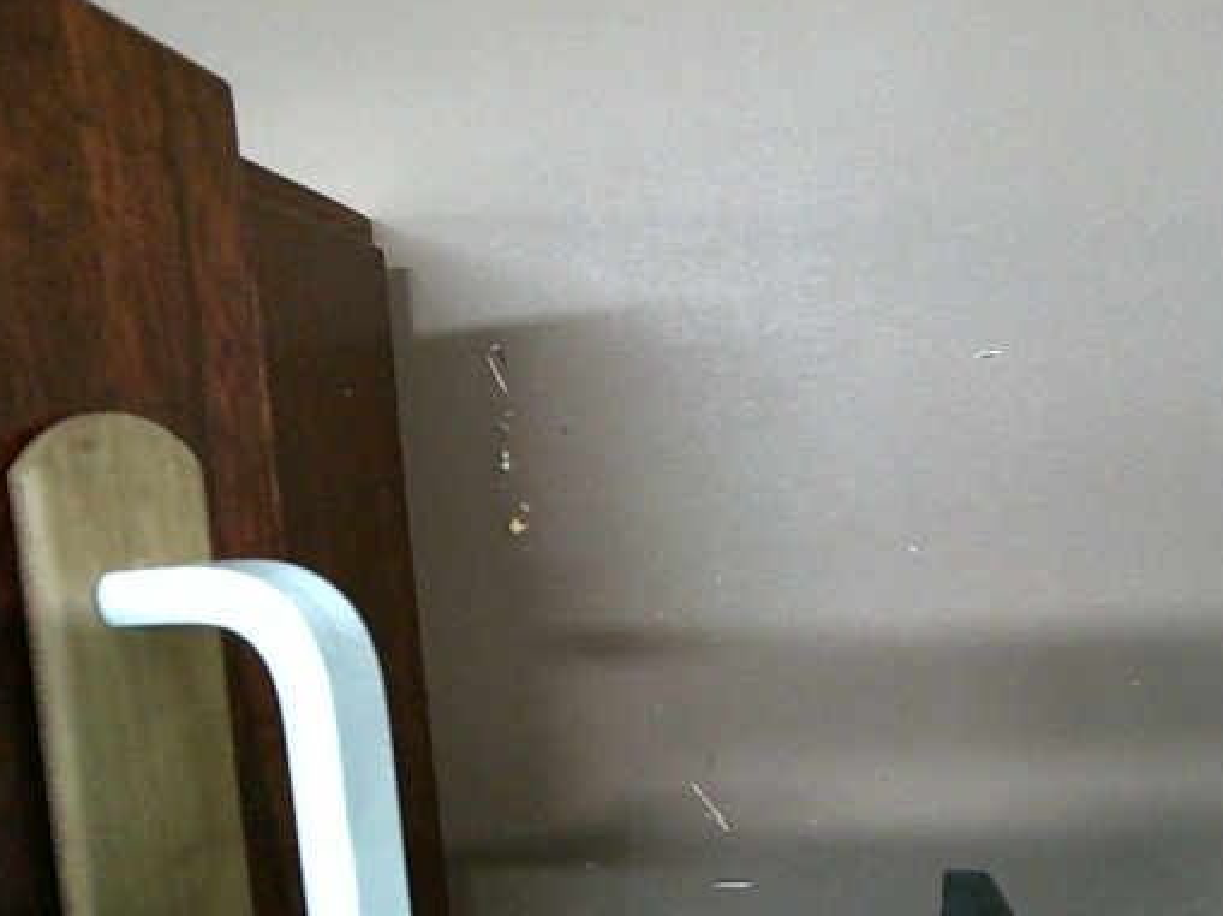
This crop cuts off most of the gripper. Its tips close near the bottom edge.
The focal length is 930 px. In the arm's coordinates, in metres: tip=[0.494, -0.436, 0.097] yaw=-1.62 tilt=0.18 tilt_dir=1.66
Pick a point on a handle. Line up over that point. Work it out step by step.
Handle: at (291, 614)
Spot straight below the gripper: (759, 713)
Gap right in the image ≈ -0.037 m
Gap up in the image ≈ 0.059 m
Image right, in the arm's axes = (cos(yaw), sin(yaw)) = (cos(-1.62), sin(-1.62)) = (-0.049, -0.999)
Image up, in the arm's axes = (-sin(yaw), cos(yaw)) = (0.999, -0.049)
Move = gap right · image right + gap up · image up = -0.037 · (-0.049, -0.999) + 0.059 · (0.999, -0.049) = (0.061, 0.034) m
New position = tip + move = (0.494, -0.436) + (0.061, 0.034) = (0.555, -0.402) m
Distance to move = √(0.061² + 0.034²) = 0.070 m
Already lined up (within 0.02 m)? 0.070 ≥ 0.02, so no
